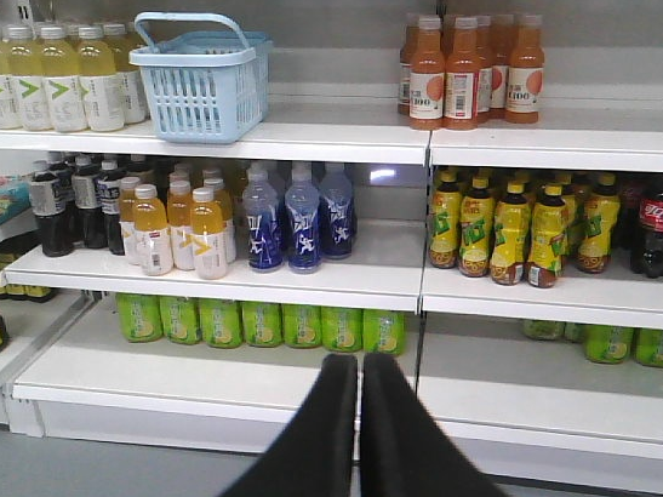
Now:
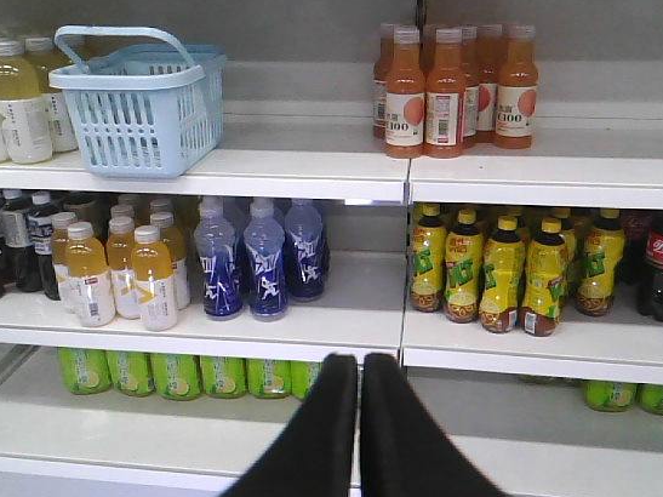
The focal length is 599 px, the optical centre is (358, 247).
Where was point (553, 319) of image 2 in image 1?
[554, 273]
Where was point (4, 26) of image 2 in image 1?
[75, 15]
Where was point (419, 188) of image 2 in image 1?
[439, 153]
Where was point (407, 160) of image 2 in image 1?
[428, 132]
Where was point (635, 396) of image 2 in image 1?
[630, 350]
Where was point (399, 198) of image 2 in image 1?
[421, 162]
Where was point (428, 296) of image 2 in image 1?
[445, 254]
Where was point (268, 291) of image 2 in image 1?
[305, 247]
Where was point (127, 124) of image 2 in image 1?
[193, 96]
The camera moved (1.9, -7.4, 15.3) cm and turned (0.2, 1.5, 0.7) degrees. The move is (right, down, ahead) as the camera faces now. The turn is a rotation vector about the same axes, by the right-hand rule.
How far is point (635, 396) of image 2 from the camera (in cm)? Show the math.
In image 1: (630, 350)
Lens distortion: small
Without the rotation = (630, 350) rotated by (-0.2, -1.5, -0.7) degrees = (613, 348)
Parallax in y = 348 - 396 = -48 px
Pixels from centre = 348 - 247 = 101 px
Depth = (focal length * move down - pixels from centre * move ahead) / parallax = (599 * (-7.4) - 101 * 15.3) / (-48) = (-4432.6 - 1545.3) / (-48) = -5977.9 / (-48) = 124.5 cm
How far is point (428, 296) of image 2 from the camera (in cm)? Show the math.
In image 1: (445, 254)
Lens distortion: small
Without the rotation = (445, 254) rotated by (-0.2, -1.5, -0.7) degrees = (429, 255)
Parallax in y = 255 - 296 = -41 px
Pixels from centre = 255 - 247 = 8 px
Depth = (focal length * move down - pixels from centre * move ahead) / parallax = (599 * (-7.4) - 8 * 15.3) / (-41) = (-4432.6 - 122.4) / (-41) = -4555 / (-41) = 111.1 cm
